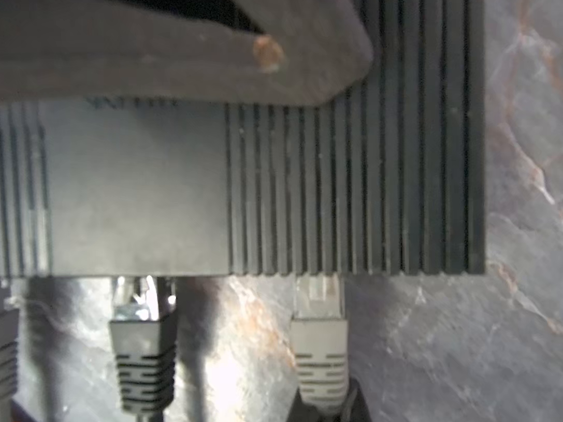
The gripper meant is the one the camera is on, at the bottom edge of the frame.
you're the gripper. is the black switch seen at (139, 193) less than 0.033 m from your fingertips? No.
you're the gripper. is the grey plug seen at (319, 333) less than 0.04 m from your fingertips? Yes.
